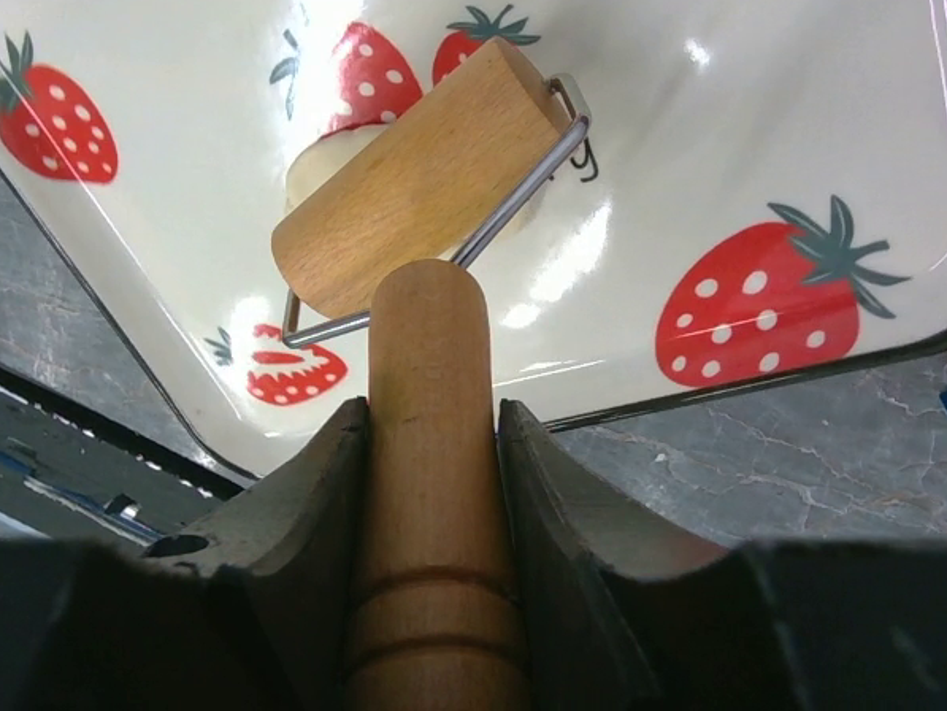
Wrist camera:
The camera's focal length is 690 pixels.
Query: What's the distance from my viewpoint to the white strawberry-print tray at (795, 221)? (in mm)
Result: 236 mm
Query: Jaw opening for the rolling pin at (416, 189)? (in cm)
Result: 3.8 cm
